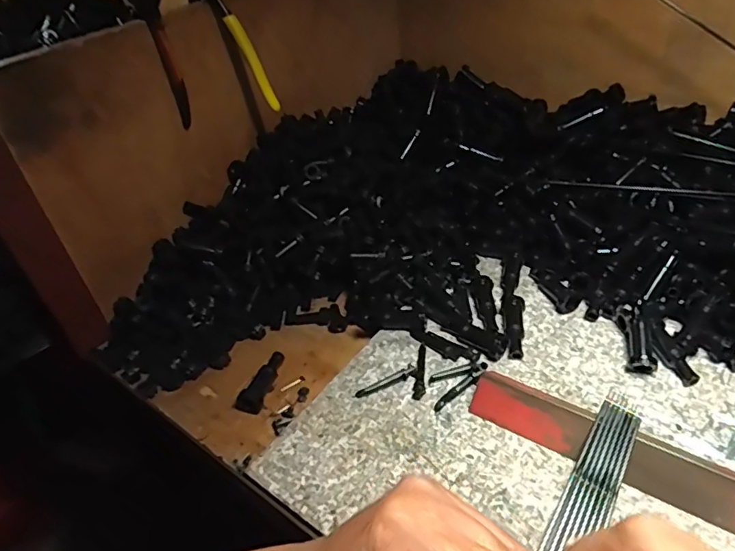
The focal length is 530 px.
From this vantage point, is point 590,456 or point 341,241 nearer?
point 590,456

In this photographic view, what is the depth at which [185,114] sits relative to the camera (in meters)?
0.568

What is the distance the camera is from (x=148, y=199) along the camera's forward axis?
60.9 centimetres

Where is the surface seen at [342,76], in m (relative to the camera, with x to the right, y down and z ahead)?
(-0.035, -0.289, 0.759)

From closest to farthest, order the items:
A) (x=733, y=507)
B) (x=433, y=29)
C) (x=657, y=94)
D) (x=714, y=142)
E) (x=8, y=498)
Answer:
1. (x=733, y=507)
2. (x=714, y=142)
3. (x=657, y=94)
4. (x=433, y=29)
5. (x=8, y=498)

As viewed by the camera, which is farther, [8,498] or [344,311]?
[8,498]

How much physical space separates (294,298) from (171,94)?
9.93 inches

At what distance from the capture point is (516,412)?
1.456 feet

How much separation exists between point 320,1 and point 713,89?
48.9 cm

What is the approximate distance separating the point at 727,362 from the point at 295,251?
0.446m

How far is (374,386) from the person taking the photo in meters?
0.493

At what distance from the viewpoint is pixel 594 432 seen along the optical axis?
15.91 inches

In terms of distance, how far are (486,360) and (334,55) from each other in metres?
0.481

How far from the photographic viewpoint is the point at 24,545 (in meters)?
1.200

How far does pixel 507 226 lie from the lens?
2.054 ft

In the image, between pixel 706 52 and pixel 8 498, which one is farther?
pixel 8 498

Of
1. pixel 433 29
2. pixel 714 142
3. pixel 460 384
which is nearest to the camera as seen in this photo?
pixel 460 384

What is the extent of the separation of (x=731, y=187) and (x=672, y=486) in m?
0.325

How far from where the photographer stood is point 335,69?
74.2cm

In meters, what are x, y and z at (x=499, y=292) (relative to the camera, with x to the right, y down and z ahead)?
(0.146, 0.018, 0.575)

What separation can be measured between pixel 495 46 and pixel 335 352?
1.629 ft

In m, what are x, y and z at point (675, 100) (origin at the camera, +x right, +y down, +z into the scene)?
(0.378, -0.214, 0.618)

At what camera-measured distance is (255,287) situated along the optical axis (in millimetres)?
611
